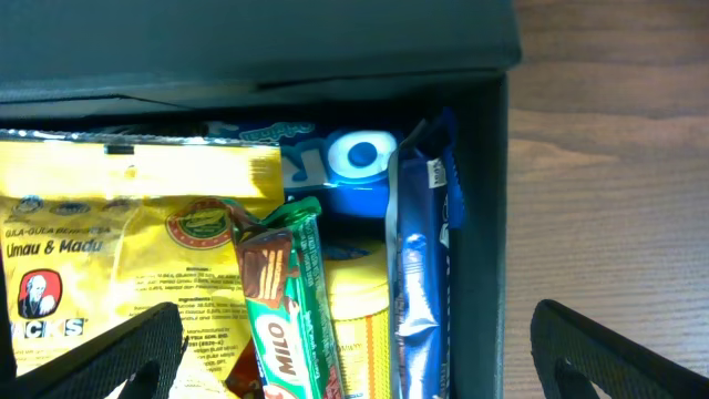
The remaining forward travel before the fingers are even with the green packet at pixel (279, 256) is 2.7 centimeters.
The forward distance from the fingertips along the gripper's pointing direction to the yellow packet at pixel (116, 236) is 4.1 centimeters.
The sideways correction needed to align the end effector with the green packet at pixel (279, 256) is 2.3 centimeters to the left.
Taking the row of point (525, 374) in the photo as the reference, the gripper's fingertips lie above it.
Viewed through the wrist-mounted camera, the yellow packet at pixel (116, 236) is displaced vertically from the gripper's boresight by 0.4 centimeters up.
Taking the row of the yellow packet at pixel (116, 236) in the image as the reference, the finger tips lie below it.
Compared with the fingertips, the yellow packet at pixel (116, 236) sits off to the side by 8.6 centimeters to the left.
